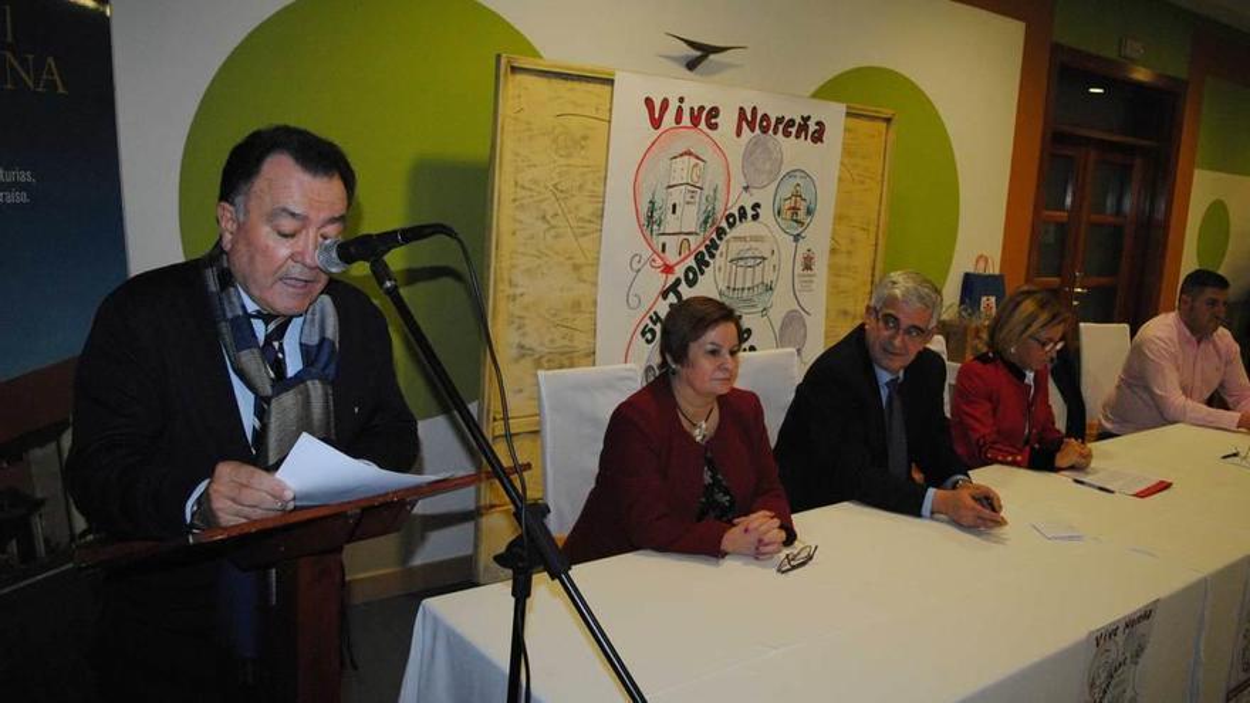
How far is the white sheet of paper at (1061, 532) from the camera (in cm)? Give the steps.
Edge pixels: (1032, 528), (1083, 534)
Physical size across the view ≈ 12.0 cm
Size in pixels = √((1083 − 1032)² + (534 − 528)²) = 51 px
Focal length ≈ 830 px
Distance from the camera = focal length × physical size / size in pixels = 830 × 12.0 / 51 = 195.3 cm
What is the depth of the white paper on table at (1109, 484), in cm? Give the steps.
Edge pixels: (1060, 473), (1165, 491)
Physical size across the view ≈ 30.6 cm
Size in pixels = √((1165 − 1060)² + (491 − 473)²) = 107 px
Distance from the camera = focal length × physical size / size in pixels = 830 × 30.6 / 107 = 237.4 cm
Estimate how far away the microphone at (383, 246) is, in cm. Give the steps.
Edge pixels: (318, 260), (456, 233)
Physical size across the view ≈ 18.0 cm
Size in pixels = √((456 − 318)² + (260 − 233)²) = 141 px
Distance from the camera = focal length × physical size / size in pixels = 830 × 18.0 / 141 = 106.0 cm
